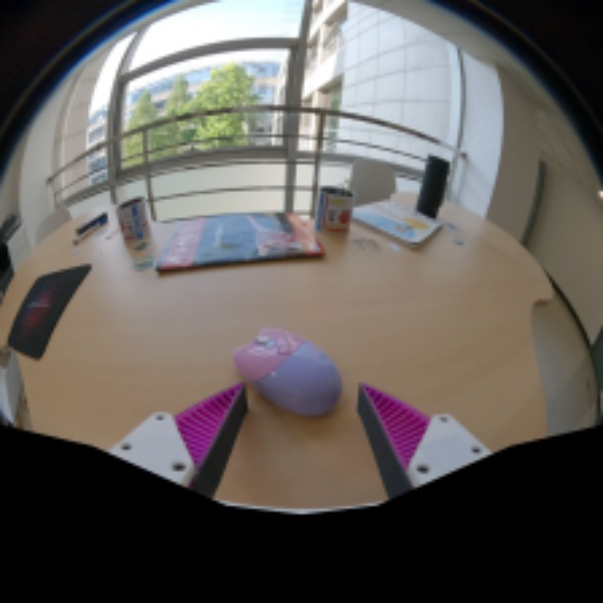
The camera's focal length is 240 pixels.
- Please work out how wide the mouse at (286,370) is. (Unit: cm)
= 5.7
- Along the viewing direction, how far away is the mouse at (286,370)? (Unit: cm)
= 17.9
